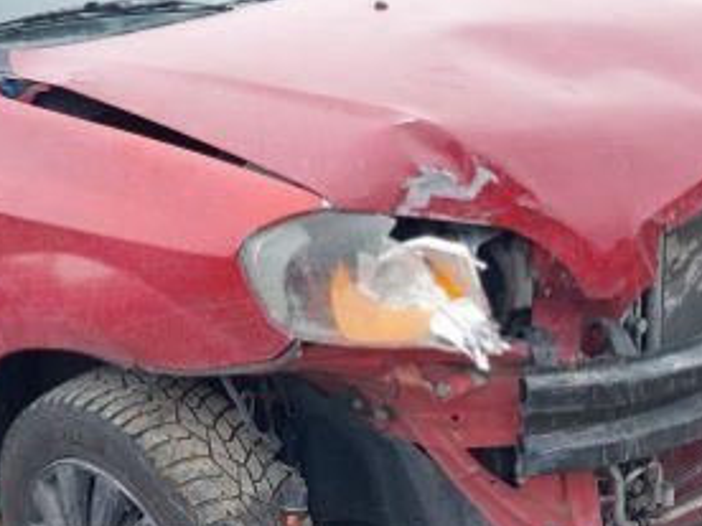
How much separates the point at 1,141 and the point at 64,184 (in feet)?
0.68

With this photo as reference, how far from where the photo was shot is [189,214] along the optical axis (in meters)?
2.29

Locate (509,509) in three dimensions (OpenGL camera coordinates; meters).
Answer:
(0.26, -0.41, -2.42)

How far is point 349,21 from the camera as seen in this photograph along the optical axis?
276 cm

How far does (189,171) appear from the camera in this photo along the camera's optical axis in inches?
91.6

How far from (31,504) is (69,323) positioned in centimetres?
51

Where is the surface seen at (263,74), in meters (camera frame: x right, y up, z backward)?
(-0.15, 0.33, -2.50)

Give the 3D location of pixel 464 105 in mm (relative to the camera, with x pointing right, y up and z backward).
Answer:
(184, 258, -2387)

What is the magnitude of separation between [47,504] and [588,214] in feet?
3.94

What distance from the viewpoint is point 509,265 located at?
7.77ft

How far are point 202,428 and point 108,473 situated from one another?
219mm

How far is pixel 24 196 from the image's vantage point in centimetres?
253

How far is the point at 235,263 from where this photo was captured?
2.22m

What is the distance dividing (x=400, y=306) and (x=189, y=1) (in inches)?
43.3

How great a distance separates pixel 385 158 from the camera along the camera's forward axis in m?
2.27

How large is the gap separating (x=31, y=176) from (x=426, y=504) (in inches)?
35.6

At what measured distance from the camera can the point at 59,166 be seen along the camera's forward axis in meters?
2.49

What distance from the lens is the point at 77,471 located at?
2.66 metres
